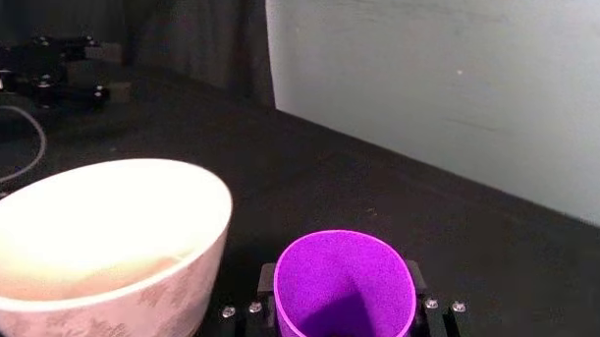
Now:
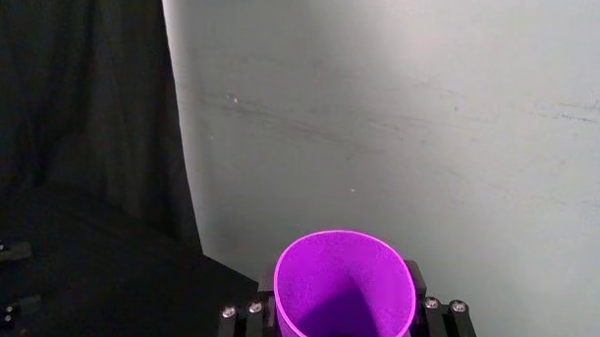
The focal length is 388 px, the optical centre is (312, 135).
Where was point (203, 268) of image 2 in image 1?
[295, 123]
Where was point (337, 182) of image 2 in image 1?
[441, 64]
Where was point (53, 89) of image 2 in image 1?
out of view
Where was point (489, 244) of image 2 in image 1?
out of view
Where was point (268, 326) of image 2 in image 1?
on the gripper
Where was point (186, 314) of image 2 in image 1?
[279, 154]
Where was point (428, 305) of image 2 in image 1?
on the gripper
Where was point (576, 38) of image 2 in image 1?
out of view
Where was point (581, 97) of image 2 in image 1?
out of view
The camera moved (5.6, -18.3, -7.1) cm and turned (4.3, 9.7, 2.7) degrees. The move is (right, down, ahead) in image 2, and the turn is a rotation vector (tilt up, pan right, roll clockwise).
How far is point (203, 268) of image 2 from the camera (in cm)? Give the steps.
Match in image 1: (295, 123)
Lens distortion: small
Without the rotation = (295, 123) rotated by (-4.3, -9.7, -2.7) degrees = (228, 155)
Parallax in y = 155 − 268 = -113 px
Pixels from centre = 155 − 135 = 20 px
Depth = (focal length × move down − pixels from centre × move ahead) / parallax = (388 × (-18.3) − 20 × (-7.1)) / (-113) = (-7100.4 − (-142)) / (-113) = -6958.4 / (-113) = 61.6 cm
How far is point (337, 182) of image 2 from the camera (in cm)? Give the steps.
Match in image 1: (441, 64)
Lens distortion: small
Without the rotation = (441, 64) rotated by (-4.3, -9.7, -2.7) degrees = (368, 92)
Parallax in y = 92 − 182 = -90 px
Pixels from centre = 92 − 135 = -43 px
Depth = (focal length × move down − pixels from centre × move ahead) / parallax = (388 × (-18.3) − (-43) × (-7.1)) / (-90) = (-7100.4 − 305.3) / (-90) = -7405.7 / (-90) = 82.3 cm
